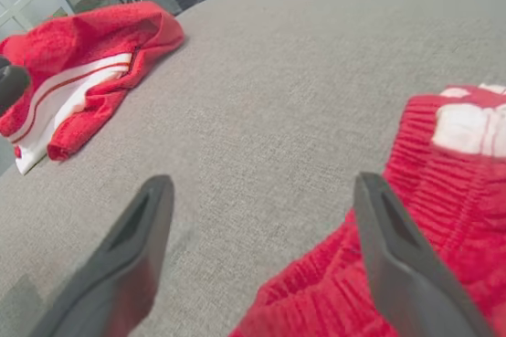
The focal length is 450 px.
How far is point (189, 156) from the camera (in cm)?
27.7
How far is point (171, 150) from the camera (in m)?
0.293
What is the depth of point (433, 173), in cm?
12.6
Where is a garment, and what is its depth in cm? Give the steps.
Position in the image: (89, 54)
Opposite edges: (62, 17), (106, 120)
Size in the image = √((106 − 62)² + (120 − 17)²) = 112 px
True size ≈ 10.3 cm
Distance from the camera = focal length × true size / size in the image = 450 × 10.3 / 112 = 41.4 cm
